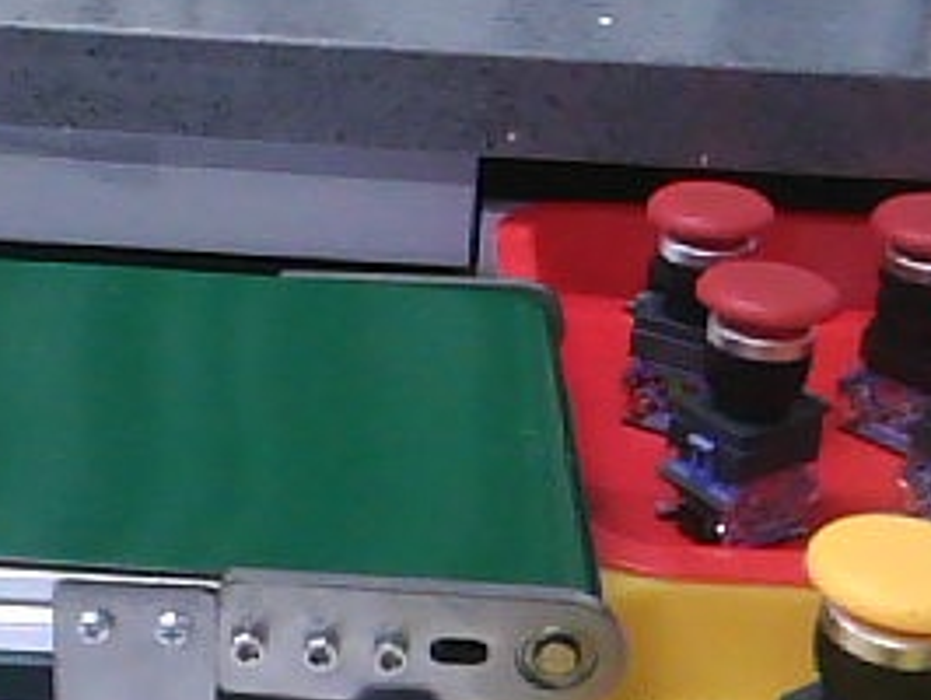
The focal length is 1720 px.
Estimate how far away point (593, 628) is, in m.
0.343
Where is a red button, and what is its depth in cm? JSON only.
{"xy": [771, 299], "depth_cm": 45.8}
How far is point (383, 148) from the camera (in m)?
0.622
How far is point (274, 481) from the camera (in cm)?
37.9
